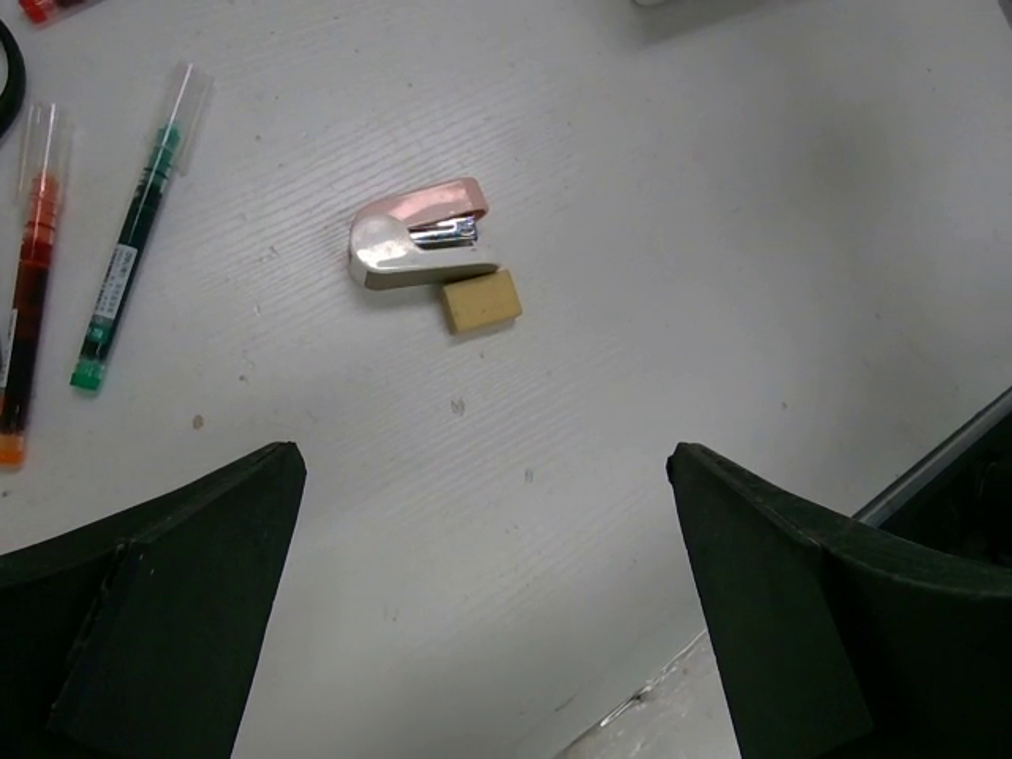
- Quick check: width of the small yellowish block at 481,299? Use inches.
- 0.9 in
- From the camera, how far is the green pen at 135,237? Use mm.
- 244 mm
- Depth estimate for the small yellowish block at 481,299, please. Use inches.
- 11.0 in
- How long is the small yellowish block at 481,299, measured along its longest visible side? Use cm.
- 3.4 cm
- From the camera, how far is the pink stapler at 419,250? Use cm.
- 25.8 cm
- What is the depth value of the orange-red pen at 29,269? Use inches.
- 9.2 in
